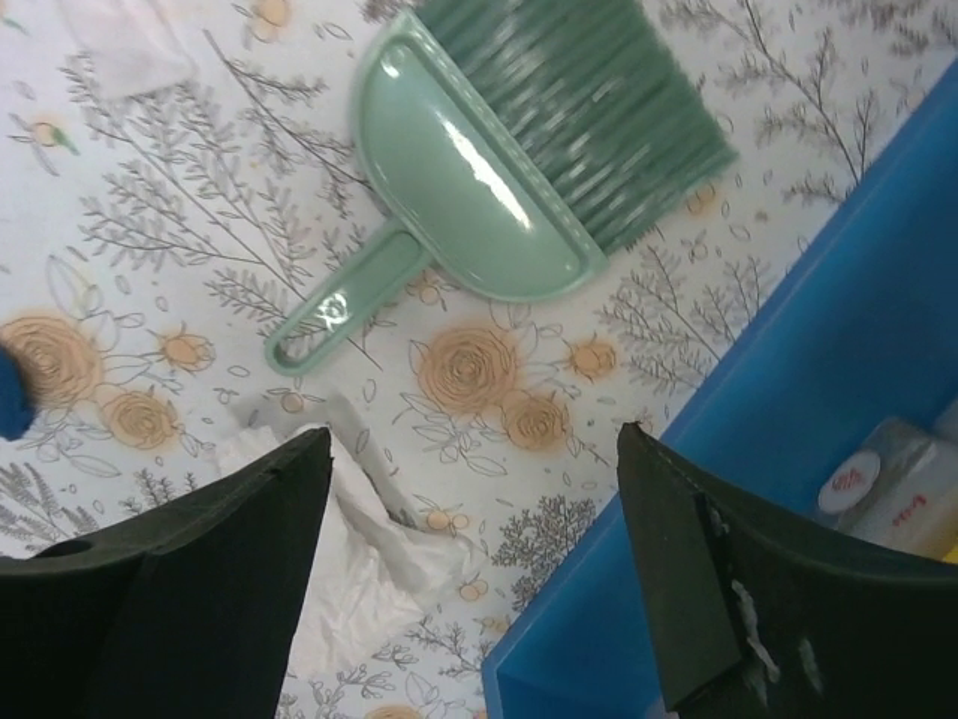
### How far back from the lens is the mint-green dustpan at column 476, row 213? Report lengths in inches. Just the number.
9.3

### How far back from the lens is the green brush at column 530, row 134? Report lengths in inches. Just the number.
8.9

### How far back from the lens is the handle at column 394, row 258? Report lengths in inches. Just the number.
9.4

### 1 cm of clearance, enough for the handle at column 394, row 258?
No

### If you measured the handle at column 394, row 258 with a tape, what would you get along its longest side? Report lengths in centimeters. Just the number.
8.0

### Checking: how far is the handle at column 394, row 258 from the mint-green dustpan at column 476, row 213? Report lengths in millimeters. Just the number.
38

